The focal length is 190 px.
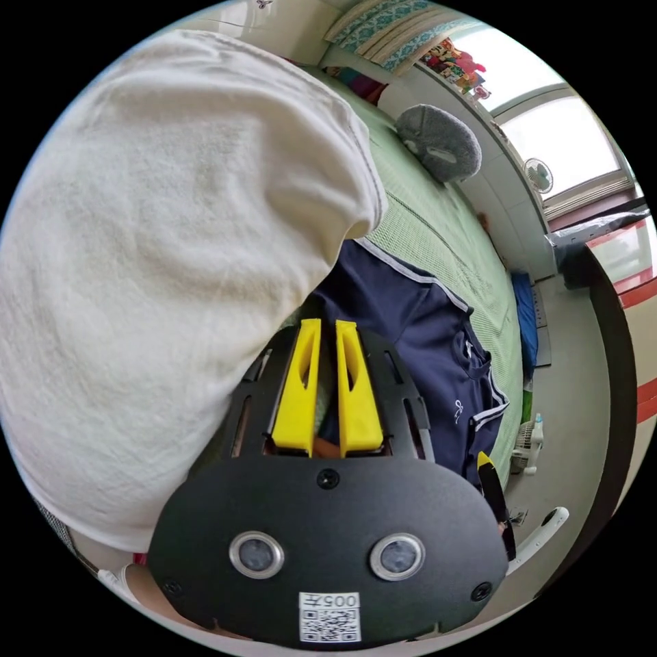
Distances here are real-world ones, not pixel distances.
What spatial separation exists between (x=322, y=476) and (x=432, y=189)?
2.941 ft

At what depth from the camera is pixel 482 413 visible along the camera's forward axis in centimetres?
33.3

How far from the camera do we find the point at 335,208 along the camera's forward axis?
90 millimetres

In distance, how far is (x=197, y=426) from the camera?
0.070 m

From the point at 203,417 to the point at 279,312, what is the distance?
6.5 cm

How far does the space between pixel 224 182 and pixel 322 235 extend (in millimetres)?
58

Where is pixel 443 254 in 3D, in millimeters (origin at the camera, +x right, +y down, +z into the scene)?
(278, -195, 408)

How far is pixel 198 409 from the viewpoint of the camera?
6.9 centimetres

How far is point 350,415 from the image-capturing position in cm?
7.2

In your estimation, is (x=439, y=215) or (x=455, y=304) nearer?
(x=455, y=304)

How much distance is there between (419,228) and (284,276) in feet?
1.348

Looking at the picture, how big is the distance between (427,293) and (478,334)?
26.9 centimetres

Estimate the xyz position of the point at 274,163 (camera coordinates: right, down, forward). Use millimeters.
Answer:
(-28, -83, 69)

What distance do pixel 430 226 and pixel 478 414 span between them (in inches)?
18.61

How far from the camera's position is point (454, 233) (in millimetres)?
527

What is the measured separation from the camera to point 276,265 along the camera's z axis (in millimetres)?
90

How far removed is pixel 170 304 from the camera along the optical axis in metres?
0.061

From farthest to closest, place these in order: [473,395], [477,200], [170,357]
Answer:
[477,200] > [473,395] > [170,357]

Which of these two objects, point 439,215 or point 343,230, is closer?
point 343,230

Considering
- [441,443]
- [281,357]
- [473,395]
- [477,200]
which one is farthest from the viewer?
[477,200]

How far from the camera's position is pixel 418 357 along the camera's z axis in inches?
10.48

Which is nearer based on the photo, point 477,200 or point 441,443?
point 441,443

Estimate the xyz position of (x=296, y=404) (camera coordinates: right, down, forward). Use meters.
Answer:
(-0.014, 0.029, 0.074)
